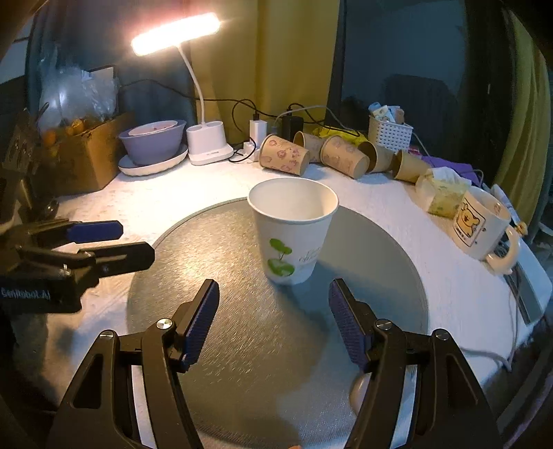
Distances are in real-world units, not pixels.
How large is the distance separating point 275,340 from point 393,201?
0.312m

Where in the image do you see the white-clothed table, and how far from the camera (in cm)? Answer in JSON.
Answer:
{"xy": [397, 207], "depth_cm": 32.2}

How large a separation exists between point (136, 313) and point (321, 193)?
20.6 centimetres

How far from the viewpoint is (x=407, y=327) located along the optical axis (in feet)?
0.500

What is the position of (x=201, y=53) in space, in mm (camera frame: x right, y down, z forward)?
(-158, -377, 329)

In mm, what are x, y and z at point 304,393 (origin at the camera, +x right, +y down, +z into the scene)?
(21, 119, 116)

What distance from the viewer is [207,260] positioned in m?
0.218

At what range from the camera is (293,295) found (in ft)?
0.613

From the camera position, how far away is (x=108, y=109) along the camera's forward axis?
1.091 ft

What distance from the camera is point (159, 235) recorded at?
0.813 ft

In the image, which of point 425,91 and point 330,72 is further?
point 425,91

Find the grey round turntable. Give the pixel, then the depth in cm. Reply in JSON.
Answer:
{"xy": [242, 363], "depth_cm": 13.5}

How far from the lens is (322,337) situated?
0.153m

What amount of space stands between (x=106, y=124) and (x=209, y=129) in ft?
0.813

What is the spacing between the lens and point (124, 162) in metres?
0.394

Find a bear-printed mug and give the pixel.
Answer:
(480,225)

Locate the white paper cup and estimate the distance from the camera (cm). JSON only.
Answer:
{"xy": [294, 231], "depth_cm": 14.9}

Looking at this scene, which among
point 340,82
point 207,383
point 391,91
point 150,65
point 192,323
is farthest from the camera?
point 391,91

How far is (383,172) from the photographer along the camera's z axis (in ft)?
1.428

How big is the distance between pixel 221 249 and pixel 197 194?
0.146m

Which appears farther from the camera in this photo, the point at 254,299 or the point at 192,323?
the point at 254,299
